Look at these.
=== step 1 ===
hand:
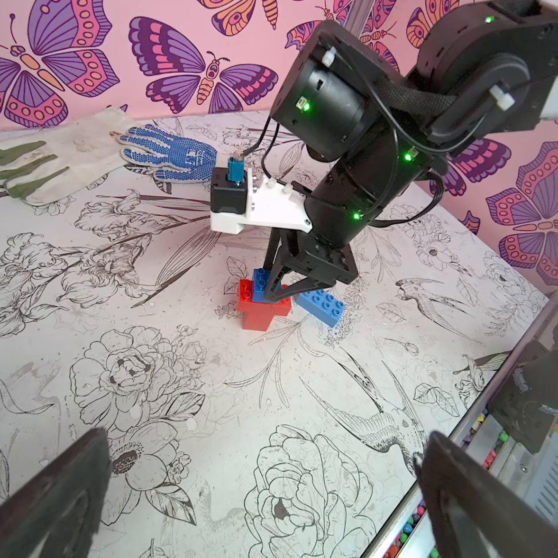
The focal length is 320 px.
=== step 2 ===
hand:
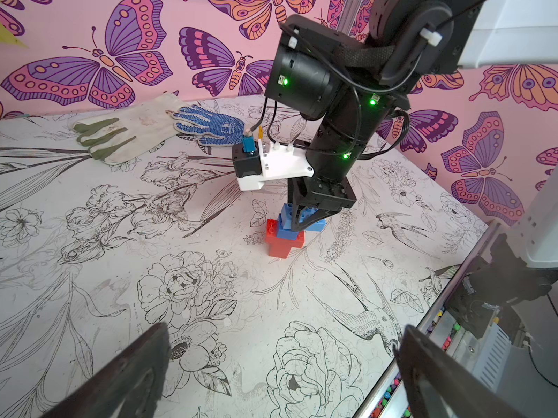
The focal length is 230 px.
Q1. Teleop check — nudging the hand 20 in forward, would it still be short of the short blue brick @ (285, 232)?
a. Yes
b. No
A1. b

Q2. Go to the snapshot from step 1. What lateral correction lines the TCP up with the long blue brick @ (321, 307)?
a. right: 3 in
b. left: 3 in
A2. a

